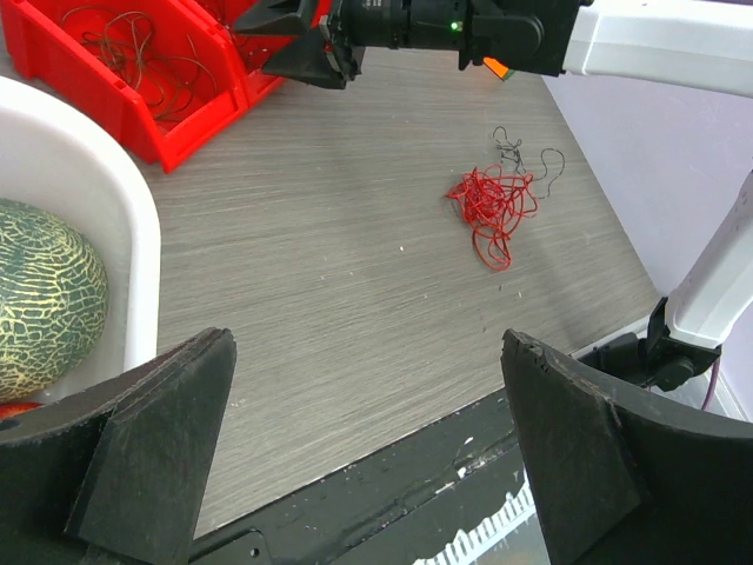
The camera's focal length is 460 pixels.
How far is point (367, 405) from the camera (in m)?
0.437
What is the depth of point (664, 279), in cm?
83.0
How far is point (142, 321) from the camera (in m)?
0.235
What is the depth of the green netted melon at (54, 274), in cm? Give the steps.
Physical size ≈ 9.7 cm
Opposite edges: (54, 215), (54, 381)
Apparent size = 381 − 215 = 166 px
Distance = focal length × physical size ÷ apparent size = 460 × 9.7 ÷ 166 = 26.9 cm
